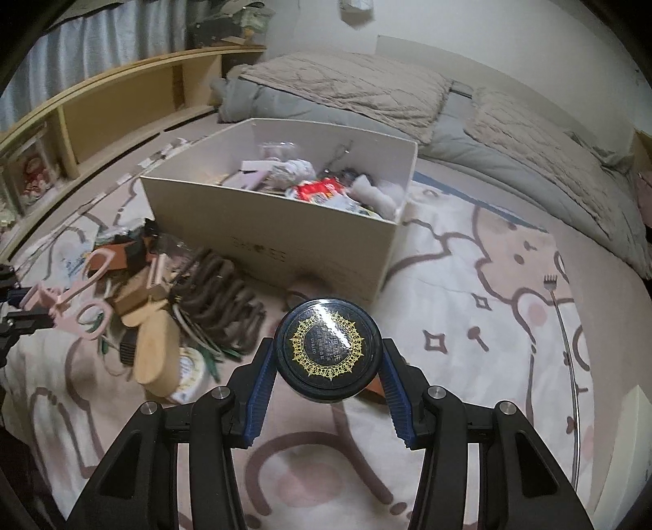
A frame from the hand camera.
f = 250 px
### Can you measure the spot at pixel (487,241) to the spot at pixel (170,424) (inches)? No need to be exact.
18 inches

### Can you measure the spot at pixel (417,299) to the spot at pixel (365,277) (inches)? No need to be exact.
4 inches

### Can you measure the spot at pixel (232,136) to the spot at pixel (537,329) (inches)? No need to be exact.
22 inches

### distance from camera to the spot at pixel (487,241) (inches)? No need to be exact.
The camera is 15 inches from the spot at pixel (487,241).

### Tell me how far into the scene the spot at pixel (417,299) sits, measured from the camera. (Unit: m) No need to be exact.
About 0.27 metres.

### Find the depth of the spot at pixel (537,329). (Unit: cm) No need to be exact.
Roughly 25 centimetres from the viewpoint.

